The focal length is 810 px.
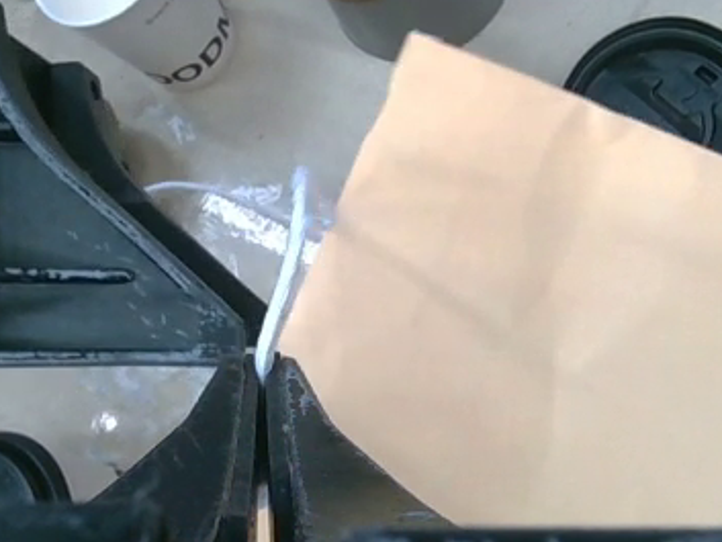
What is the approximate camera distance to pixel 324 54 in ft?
1.61

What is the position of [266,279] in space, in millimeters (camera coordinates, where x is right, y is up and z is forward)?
(-55, -5, 466)

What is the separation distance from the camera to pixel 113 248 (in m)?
0.21

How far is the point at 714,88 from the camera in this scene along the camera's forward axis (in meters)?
0.41

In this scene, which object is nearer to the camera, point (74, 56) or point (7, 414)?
point (7, 414)

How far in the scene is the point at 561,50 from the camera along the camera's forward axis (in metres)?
0.45

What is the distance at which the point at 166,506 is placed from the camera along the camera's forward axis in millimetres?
78

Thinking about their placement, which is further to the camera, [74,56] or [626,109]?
[74,56]

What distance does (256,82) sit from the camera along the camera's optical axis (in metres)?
0.50

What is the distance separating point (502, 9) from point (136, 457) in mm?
333

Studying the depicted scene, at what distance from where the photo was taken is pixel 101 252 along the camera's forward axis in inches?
8.23

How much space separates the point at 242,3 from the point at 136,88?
3.55 inches

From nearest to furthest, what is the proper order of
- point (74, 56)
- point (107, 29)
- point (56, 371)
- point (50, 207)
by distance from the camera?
1. point (50, 207)
2. point (107, 29)
3. point (56, 371)
4. point (74, 56)

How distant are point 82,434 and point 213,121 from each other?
211mm

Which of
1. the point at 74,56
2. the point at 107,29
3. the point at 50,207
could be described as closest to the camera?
the point at 50,207

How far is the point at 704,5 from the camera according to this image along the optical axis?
1.423ft

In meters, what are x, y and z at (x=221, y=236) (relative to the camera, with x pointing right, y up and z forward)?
(-0.084, 0.021, 0.481)

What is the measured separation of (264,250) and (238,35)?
0.15 meters

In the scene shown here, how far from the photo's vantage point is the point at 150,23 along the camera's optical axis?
425 millimetres

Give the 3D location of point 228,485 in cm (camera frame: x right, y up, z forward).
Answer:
(-1.4, -2.3, 8.4)

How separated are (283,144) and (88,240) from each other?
0.935 ft

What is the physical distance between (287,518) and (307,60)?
447mm
